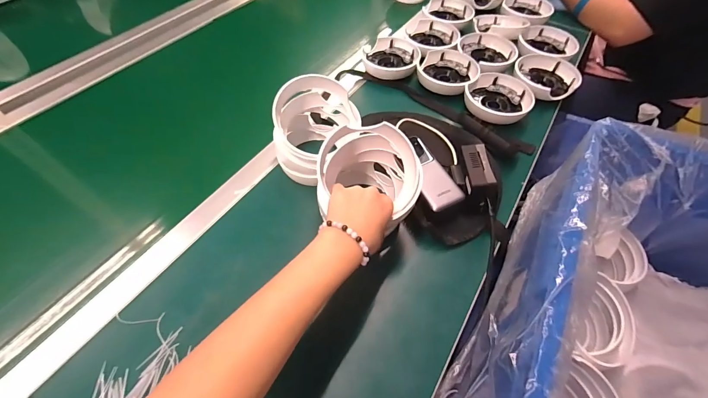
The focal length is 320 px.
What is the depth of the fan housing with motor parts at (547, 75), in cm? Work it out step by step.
Edge pixels: (513, 72), (580, 84)
Real span ≈ 13.0 cm
Span in pixels = √((580 - 513)² + (84 - 72)²) = 68 px
Depth = focal length × real span / span in pixels = 320 × 13.0 / 68 = 61.2 cm
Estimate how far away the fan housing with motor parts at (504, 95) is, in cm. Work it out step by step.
Edge pixels: (463, 99), (535, 99)
Real span ≈ 13.1 cm
Span in pixels = 535 - 463 = 72 px
Depth = focal length × real span / span in pixels = 320 × 13.1 / 72 = 58.2 cm
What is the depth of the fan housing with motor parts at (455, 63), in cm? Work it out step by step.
Edge pixels: (417, 72), (480, 72)
Real span ≈ 12.4 cm
Span in pixels = 480 - 417 = 63 px
Depth = focal length × real span / span in pixels = 320 × 12.4 / 63 = 63.0 cm
